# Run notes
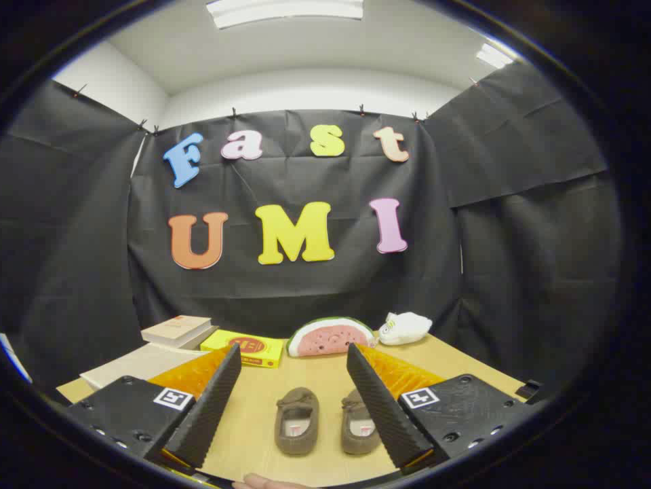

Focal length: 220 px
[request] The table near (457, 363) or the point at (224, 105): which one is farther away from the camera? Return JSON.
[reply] {"estimate": "point at (224, 105)"}
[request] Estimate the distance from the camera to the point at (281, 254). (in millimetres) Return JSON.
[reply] {"estimate_mm": 998}
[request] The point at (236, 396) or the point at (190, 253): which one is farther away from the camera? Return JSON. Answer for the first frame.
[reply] {"estimate": "point at (190, 253)"}
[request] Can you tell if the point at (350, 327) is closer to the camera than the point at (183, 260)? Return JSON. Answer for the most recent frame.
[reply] {"estimate": true}
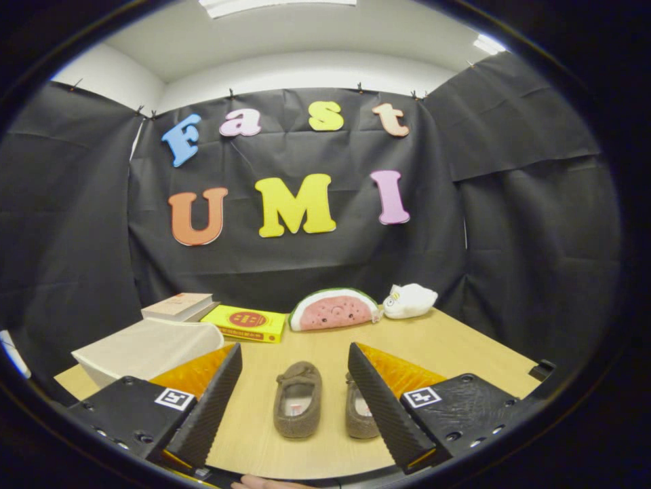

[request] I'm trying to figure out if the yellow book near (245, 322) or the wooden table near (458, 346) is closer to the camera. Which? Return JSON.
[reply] {"estimate": "wooden table"}
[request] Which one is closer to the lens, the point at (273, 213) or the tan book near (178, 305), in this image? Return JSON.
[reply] {"estimate": "tan book near (178, 305)"}
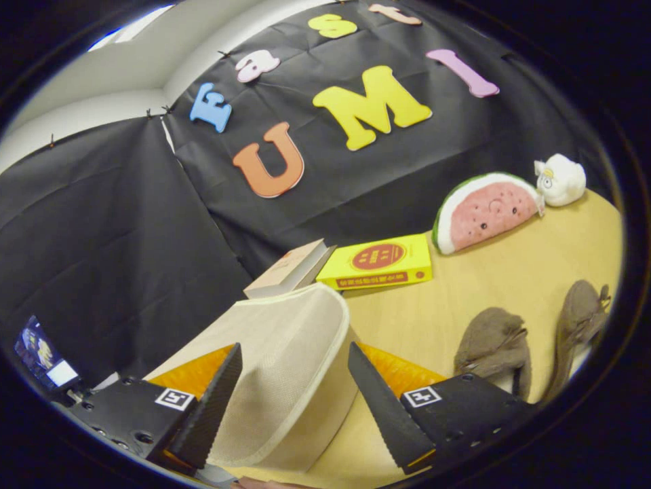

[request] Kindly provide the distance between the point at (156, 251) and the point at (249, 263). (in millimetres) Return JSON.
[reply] {"estimate_mm": 463}
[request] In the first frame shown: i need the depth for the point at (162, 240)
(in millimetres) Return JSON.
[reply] {"estimate_mm": 904}
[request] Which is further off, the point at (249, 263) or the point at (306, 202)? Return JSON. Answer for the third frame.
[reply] {"estimate": "point at (249, 263)"}
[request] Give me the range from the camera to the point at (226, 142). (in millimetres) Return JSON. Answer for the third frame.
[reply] {"estimate_mm": 873}
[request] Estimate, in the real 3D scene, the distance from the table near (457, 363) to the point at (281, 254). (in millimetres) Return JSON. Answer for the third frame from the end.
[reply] {"estimate_mm": 886}
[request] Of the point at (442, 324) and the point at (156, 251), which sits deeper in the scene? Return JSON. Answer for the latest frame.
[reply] {"estimate": "point at (156, 251)"}
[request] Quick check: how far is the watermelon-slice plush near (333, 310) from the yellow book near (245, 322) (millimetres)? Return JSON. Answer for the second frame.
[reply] {"estimate_mm": 283}
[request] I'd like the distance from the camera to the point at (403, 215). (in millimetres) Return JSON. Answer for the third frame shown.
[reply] {"estimate_mm": 741}
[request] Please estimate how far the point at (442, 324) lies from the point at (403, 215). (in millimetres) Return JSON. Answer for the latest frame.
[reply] {"estimate_mm": 546}
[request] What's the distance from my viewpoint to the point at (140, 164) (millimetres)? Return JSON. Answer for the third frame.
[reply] {"estimate_mm": 744}
